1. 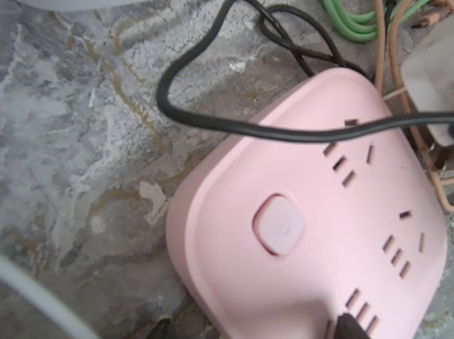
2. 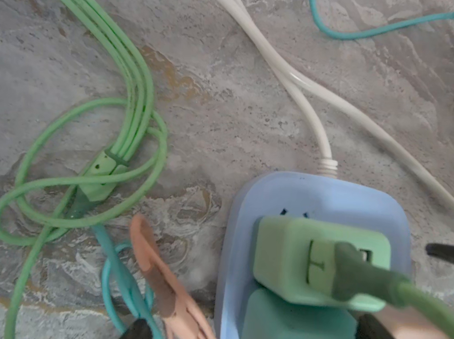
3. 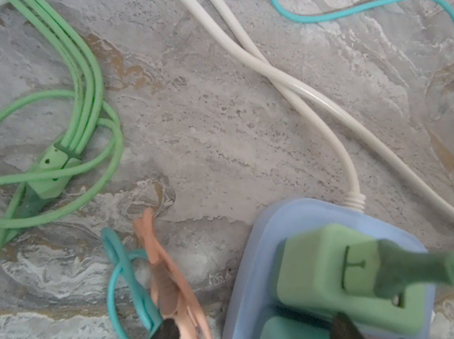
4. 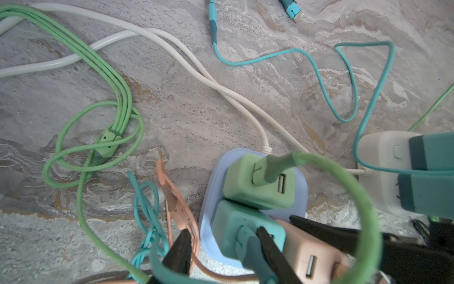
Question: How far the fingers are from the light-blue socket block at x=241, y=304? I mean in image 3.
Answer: 0.032 meters.

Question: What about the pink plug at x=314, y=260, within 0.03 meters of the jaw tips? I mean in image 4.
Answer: No.

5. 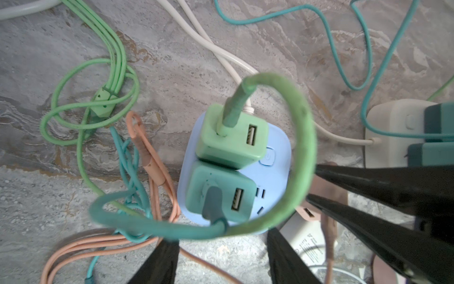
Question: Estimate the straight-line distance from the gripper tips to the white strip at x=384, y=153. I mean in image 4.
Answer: 0.224 meters.

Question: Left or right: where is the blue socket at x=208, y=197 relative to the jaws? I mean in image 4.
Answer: Left.

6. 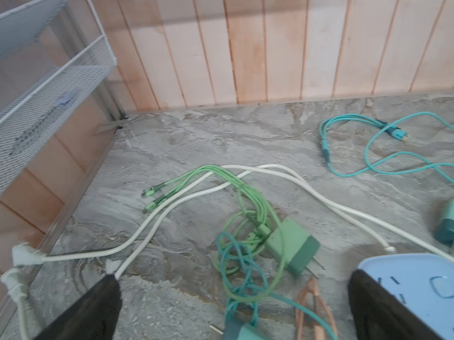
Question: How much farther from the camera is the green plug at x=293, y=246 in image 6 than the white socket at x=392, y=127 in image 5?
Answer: 0.074 meters.

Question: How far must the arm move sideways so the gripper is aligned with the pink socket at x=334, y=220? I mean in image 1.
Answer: 0.028 meters right.

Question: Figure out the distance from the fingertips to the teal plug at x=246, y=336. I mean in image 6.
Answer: 0.146 meters.

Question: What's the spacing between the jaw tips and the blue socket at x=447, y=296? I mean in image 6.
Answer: 0.227 meters.

